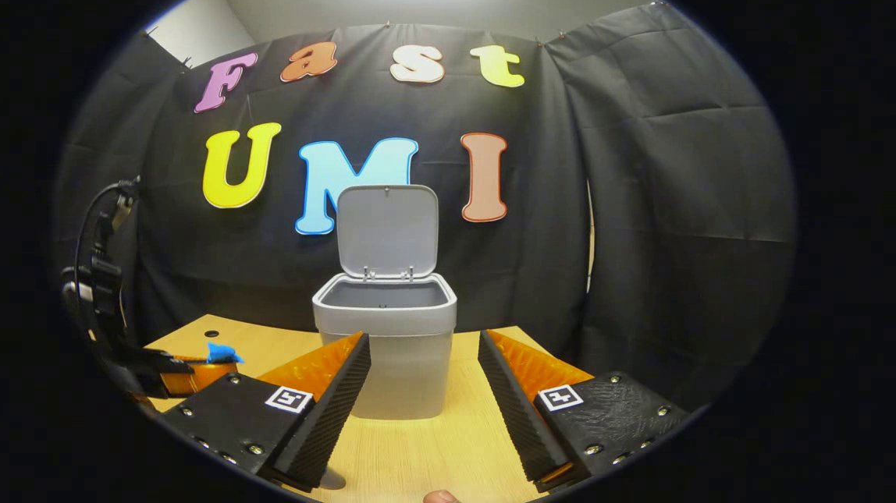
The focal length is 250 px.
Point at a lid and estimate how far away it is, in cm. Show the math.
Pixel: (388, 213)
Opposite edges: (337, 231), (437, 231)
Span in the image = 437 - 337 = 100 px
Actual span ~ 19.1 cm
Distance = focal length * actual span / span in the image = 250 * 19.1 / 100 = 47.8 cm
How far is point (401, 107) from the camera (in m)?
0.662
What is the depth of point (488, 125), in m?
0.692
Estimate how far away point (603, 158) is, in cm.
56.8
